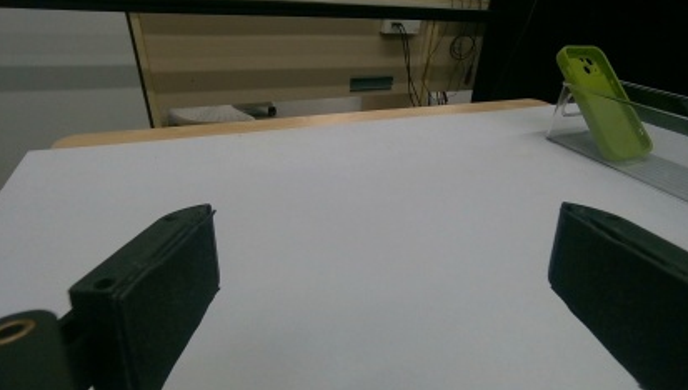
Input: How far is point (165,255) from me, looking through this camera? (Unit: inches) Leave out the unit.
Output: 2.8
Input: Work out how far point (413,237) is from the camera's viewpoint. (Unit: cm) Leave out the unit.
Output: 27.2
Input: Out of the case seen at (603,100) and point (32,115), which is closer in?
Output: case seen at (603,100)
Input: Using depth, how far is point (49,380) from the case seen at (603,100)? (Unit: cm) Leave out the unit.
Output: 49.8
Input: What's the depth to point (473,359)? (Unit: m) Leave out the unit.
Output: 0.186
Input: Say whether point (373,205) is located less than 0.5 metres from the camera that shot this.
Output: yes
